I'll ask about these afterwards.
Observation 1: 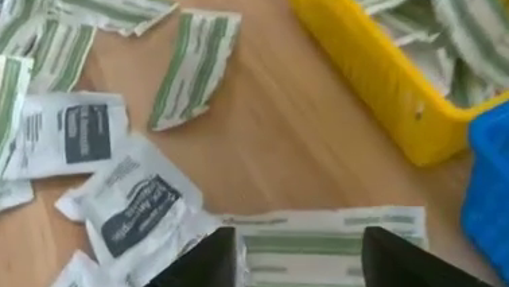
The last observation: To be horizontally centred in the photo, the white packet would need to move right.
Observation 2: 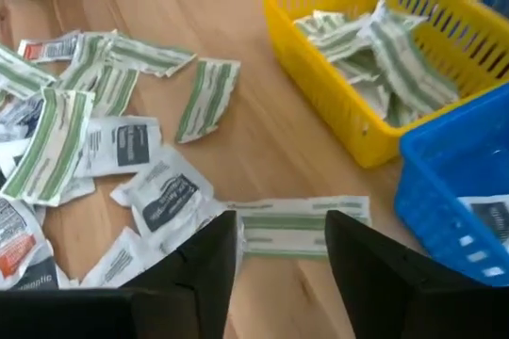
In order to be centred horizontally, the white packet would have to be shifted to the right.
